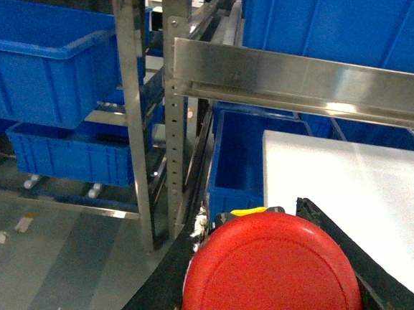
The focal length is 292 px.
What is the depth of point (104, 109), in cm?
68.5
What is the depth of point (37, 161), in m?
0.966
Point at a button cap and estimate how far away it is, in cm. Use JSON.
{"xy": [272, 263], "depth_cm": 6.4}
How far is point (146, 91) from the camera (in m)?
0.692
